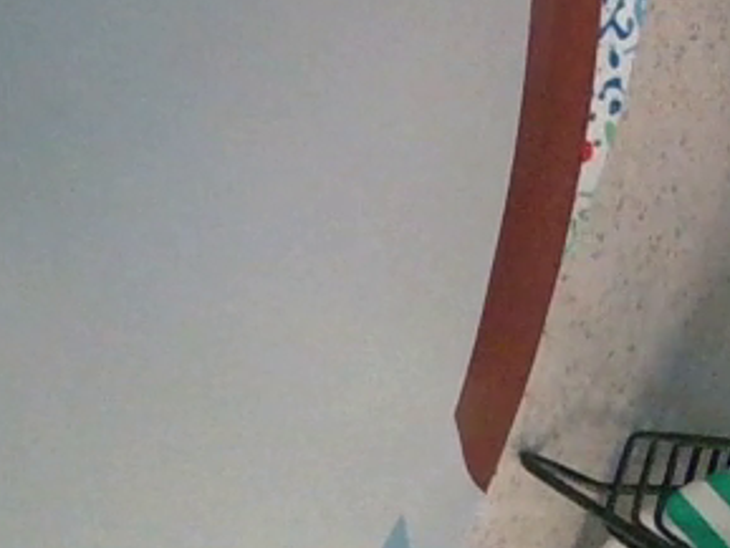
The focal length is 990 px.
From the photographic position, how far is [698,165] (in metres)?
0.387

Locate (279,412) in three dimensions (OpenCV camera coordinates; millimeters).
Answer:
(-18, 28, 204)

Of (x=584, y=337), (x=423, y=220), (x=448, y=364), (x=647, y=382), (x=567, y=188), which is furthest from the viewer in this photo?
(x=647, y=382)

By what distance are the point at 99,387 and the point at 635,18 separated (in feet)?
0.638

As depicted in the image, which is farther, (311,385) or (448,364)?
(448,364)

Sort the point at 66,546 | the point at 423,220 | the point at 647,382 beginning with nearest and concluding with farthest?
the point at 66,546 < the point at 423,220 < the point at 647,382

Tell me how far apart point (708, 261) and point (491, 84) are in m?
0.219

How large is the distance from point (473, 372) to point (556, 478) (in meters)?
0.090

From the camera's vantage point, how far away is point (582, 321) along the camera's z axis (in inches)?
13.73

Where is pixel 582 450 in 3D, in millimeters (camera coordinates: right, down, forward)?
(79, 64, 387)

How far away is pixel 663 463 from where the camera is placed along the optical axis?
40.7cm

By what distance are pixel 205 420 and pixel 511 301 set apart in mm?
115

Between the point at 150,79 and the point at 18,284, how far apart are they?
4.0 centimetres

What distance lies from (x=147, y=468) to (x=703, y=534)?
27.5 cm

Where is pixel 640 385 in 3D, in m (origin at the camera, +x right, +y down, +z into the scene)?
(0.107, 0.043, 0.412)

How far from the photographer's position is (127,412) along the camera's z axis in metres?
0.165

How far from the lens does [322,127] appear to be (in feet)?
0.642

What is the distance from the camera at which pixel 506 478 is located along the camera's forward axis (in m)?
0.343

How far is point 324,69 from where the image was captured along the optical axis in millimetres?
192

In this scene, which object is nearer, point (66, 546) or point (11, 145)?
point (11, 145)

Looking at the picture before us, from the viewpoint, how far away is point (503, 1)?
0.235m

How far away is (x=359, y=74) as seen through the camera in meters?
0.201

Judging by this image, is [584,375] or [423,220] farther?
[584,375]
